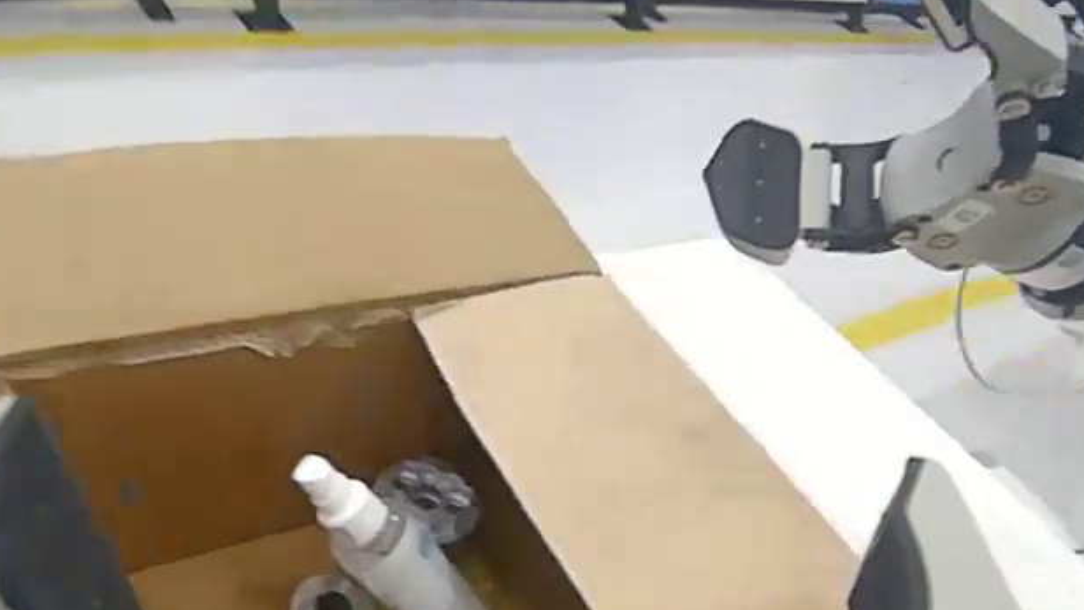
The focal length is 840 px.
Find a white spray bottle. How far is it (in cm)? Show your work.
Position in the image: (382, 547)
Opposite edges: (360, 583), (417, 522)
Size in the image = sqrt((417 - 360)^2 + (583 - 522)^2) = 83 px
True size: about 3.9 cm
Distance = focal length * true size / size in the image = 840 * 3.9 / 83 = 39.5 cm
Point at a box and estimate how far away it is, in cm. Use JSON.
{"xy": [202, 315], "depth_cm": 36.2}
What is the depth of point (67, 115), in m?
1.969
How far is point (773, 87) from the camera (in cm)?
325.4
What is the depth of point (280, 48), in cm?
247.9
